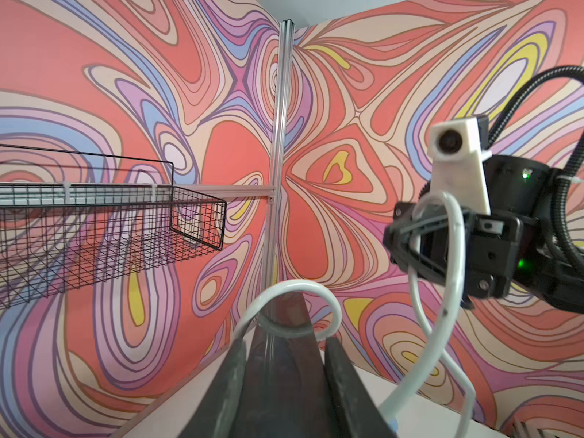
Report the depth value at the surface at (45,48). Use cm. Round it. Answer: Approx. 34 cm
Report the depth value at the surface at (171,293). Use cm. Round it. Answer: Approx. 58 cm
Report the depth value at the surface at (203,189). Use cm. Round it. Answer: Approx. 57 cm
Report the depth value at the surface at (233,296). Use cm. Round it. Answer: Approx. 78 cm
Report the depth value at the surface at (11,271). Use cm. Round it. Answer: Approx. 34 cm
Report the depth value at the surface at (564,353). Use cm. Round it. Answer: Approx. 56 cm
